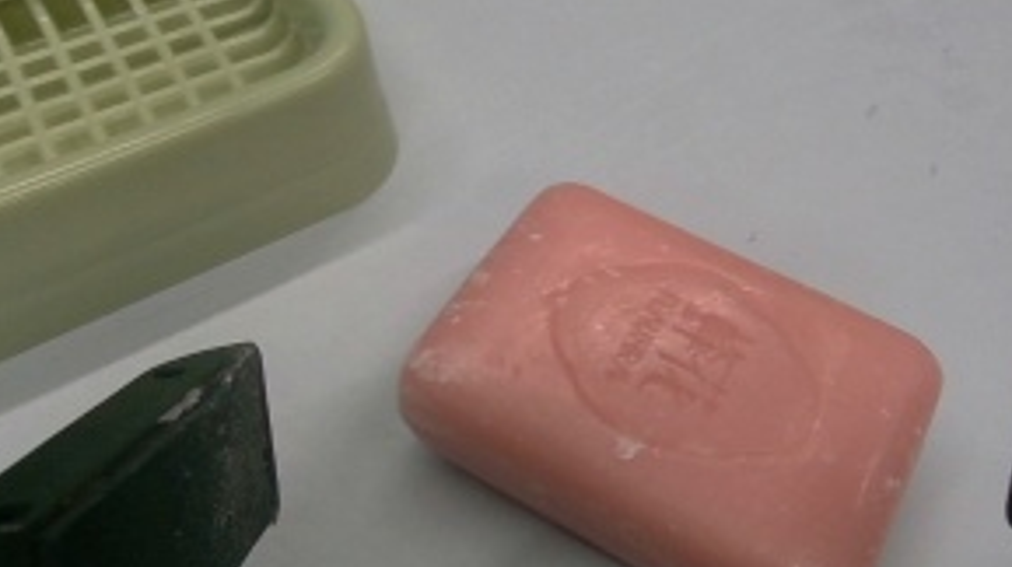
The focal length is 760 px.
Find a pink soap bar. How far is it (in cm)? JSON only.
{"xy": [684, 404], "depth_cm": 11.4}
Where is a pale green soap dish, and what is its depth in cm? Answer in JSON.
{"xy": [103, 99], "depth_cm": 16.0}
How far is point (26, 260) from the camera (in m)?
0.133
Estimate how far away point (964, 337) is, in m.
0.156
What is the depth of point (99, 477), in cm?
6.2
